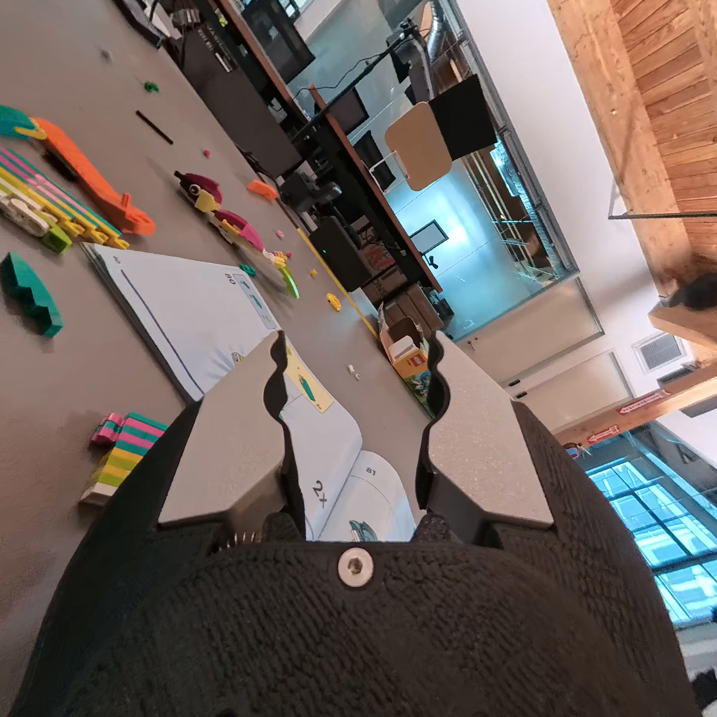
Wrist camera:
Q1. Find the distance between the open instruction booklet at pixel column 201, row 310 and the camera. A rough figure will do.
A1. roughly 0.2 m

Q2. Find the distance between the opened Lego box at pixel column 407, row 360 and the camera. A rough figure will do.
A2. roughly 0.6 m

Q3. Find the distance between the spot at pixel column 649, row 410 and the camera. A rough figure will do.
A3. roughly 2.9 m

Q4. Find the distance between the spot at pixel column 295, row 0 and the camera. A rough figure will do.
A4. roughly 3.6 m

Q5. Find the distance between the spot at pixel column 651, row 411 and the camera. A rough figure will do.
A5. roughly 2.9 m

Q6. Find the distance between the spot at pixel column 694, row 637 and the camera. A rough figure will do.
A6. roughly 4.2 m

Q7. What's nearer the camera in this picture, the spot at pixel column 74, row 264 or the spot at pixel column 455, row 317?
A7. the spot at pixel column 74, row 264

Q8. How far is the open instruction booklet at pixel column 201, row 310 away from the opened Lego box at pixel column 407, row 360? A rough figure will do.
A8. roughly 0.4 m

